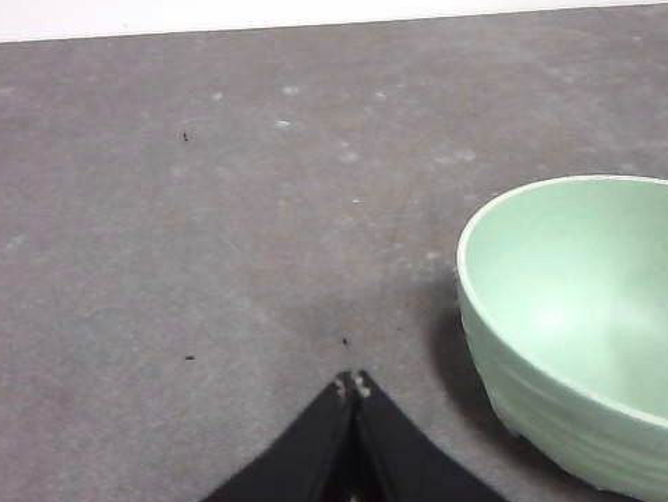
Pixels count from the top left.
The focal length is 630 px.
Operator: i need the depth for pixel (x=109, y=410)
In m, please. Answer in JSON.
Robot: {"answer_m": 0.273}
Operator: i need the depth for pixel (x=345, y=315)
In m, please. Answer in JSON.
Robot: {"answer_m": 0.321}
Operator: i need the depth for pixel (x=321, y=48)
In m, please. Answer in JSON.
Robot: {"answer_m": 0.666}
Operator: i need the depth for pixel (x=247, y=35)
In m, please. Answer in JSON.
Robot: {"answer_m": 0.699}
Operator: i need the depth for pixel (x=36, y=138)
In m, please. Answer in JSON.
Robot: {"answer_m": 0.489}
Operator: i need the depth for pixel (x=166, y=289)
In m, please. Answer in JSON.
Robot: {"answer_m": 0.339}
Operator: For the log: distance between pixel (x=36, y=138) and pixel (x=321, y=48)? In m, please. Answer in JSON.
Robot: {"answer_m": 0.303}
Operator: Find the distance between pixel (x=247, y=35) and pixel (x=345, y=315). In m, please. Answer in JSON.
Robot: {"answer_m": 0.474}
